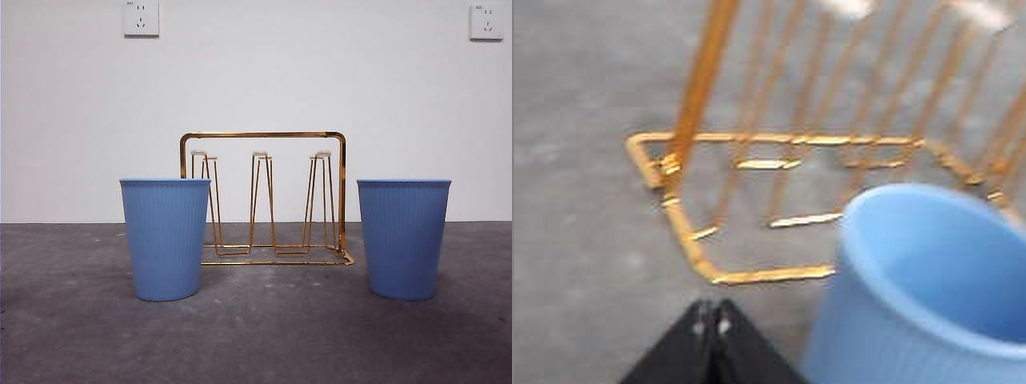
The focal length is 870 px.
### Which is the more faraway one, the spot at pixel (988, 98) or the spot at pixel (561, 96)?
The spot at pixel (988, 98).

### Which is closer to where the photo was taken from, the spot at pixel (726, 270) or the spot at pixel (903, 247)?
The spot at pixel (903, 247).

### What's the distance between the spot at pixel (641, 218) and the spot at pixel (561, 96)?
12 cm.

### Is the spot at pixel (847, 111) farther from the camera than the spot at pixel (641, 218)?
Yes.

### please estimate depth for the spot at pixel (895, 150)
60 cm.

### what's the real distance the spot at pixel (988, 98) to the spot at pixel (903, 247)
42 cm.

